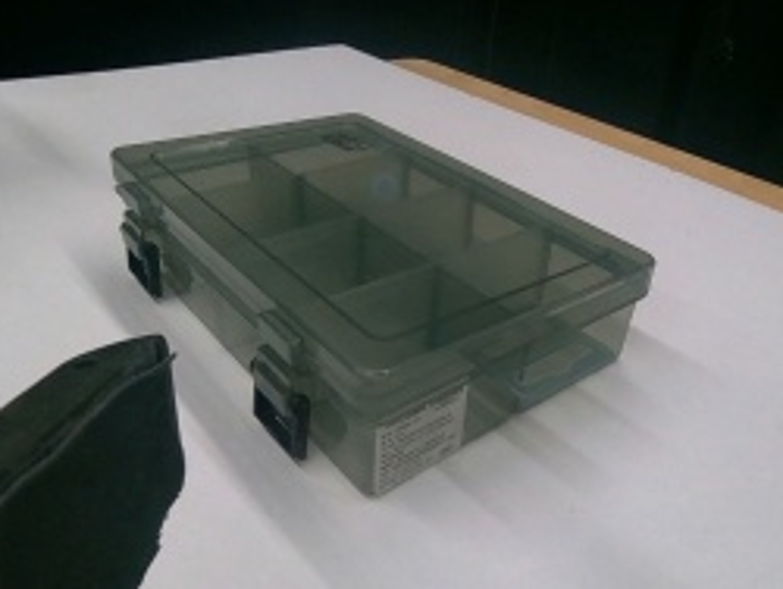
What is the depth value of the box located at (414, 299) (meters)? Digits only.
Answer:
0.232
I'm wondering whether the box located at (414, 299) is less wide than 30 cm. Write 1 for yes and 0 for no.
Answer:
1
